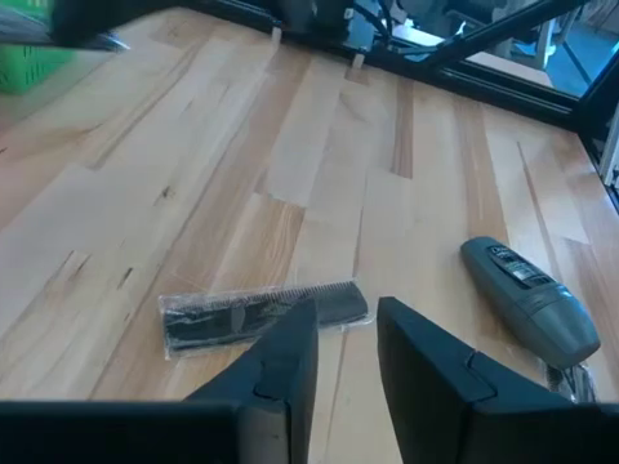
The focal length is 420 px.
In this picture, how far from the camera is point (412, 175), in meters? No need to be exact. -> 0.39 m
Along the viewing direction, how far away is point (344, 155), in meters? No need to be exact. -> 0.39 m
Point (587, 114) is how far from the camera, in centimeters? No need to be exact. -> 53 cm
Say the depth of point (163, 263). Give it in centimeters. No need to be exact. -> 27 cm
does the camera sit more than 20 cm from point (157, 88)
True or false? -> true
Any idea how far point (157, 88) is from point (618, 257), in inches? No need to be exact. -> 18 in
